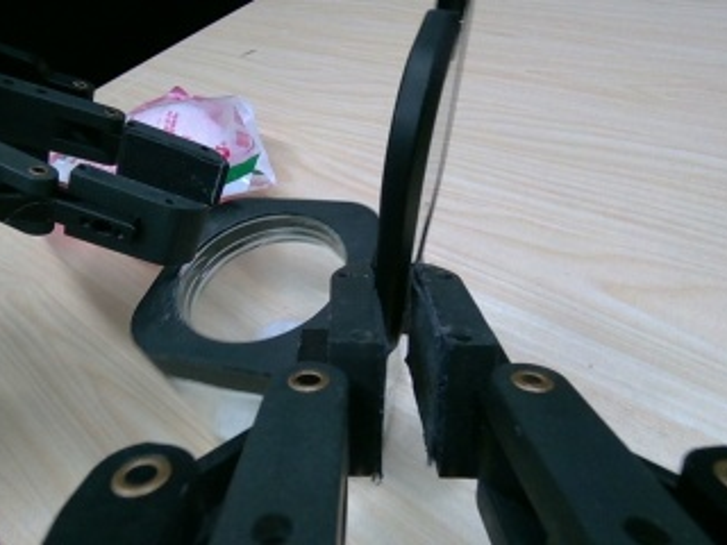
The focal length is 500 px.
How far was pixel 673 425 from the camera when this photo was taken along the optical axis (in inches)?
7.49

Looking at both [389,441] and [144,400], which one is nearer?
[389,441]

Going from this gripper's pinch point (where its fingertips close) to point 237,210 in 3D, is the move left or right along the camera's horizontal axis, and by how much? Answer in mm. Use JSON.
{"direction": "left", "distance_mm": 53}

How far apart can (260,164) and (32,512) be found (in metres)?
0.196

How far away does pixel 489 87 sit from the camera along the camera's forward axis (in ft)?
1.243

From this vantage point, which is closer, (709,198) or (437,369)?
(437,369)

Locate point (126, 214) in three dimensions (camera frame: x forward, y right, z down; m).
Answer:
(0.144, -0.070, -0.017)

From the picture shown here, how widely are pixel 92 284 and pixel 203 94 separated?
0.229 m

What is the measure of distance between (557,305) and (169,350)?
6.85 inches

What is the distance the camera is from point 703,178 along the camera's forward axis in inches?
10.98

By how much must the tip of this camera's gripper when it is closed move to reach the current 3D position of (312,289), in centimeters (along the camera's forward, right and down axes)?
(14.9, -3.3, 0.3)

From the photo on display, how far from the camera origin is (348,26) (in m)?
0.498

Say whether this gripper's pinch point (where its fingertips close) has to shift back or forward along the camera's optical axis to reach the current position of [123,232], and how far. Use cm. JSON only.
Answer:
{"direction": "forward", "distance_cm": 3.1}

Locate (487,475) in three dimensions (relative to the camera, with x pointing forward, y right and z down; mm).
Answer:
(75, 19, 31)

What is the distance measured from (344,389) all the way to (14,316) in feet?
0.965

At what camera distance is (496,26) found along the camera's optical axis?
0.451m

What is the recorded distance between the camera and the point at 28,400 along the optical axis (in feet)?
0.786

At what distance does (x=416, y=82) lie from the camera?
0.256ft

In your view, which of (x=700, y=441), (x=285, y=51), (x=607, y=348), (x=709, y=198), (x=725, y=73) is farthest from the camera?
(x=285, y=51)

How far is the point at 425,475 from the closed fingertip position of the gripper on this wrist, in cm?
10.7

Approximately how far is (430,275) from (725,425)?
16.2 centimetres

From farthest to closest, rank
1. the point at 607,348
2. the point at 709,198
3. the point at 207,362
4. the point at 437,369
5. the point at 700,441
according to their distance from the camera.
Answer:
the point at 709,198, the point at 607,348, the point at 700,441, the point at 207,362, the point at 437,369

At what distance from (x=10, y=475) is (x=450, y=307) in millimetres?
230

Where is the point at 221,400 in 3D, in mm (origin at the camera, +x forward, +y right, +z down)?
(224, -65, 59)

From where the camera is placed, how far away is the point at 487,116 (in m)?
0.350

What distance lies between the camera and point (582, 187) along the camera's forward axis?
0.288m
